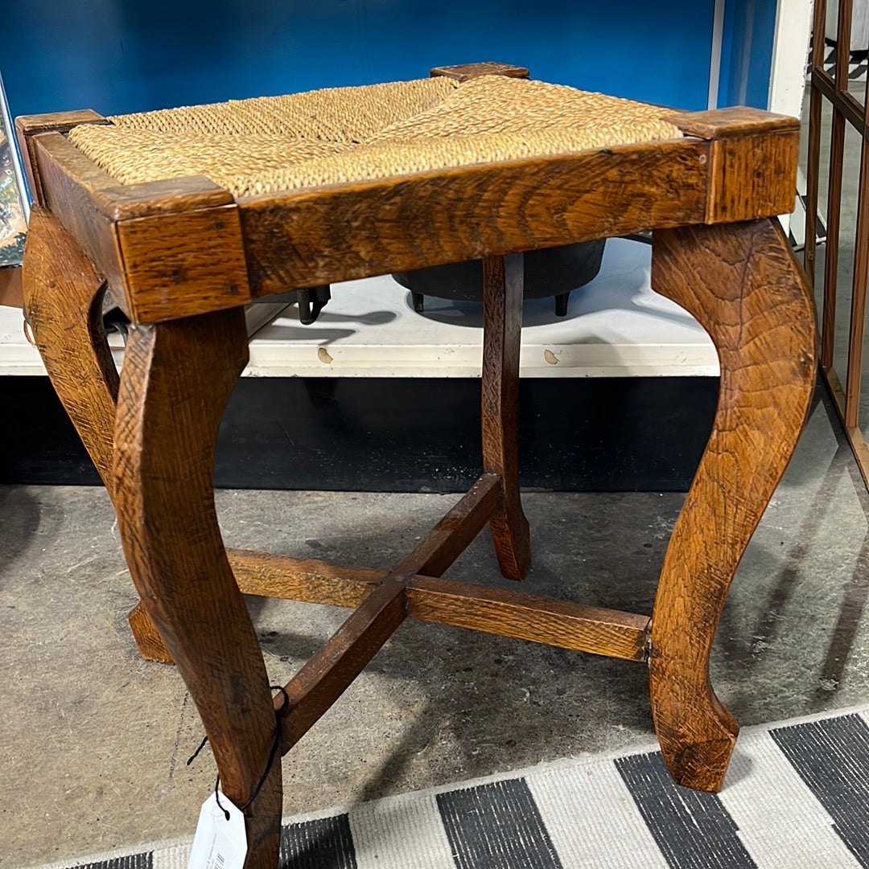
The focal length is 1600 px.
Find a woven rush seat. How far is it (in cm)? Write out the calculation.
Position in the image: (365, 131)
Edge pixels: (70, 140), (665, 114)
Apparent size = √((665 − 70)² + (140 − 114)²) = 596 px
True size ≈ 35.3 cm
Distance from the camera = focal length × true size ÷ apparent size = 1600 × 35.3 ÷ 596 = 94.8 cm
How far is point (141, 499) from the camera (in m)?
0.84
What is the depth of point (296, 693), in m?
1.01
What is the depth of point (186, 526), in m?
0.86
